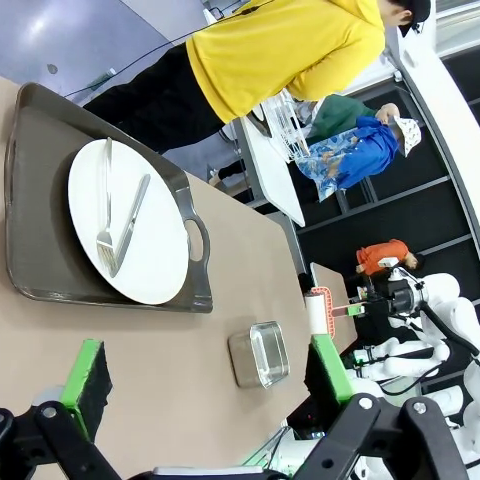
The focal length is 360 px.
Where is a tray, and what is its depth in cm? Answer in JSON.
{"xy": [50, 269], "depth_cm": 38.5}
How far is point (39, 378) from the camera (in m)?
0.326
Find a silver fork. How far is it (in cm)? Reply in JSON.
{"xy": [104, 239], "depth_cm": 46.2}
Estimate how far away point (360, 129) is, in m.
1.998
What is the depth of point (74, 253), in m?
0.426
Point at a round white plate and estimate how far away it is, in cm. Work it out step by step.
Position in the image: (153, 272)
Endpoints: (88, 144), (167, 300)
Span in the image = sqrt((167 - 88)**2 + (300 - 144)**2) = 175 px
True span ~ 25.0 cm
Distance from the camera = focal length * true span / span in the image = 360 * 25.0 / 175 = 51.4 cm
